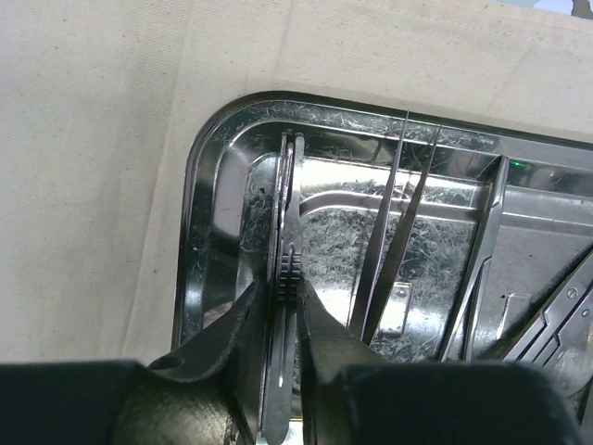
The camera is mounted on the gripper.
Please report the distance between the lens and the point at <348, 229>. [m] 0.148 m.
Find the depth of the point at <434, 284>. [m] 0.159 m.
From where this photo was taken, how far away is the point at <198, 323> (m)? 0.147 m.
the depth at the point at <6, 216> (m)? 0.132 m.
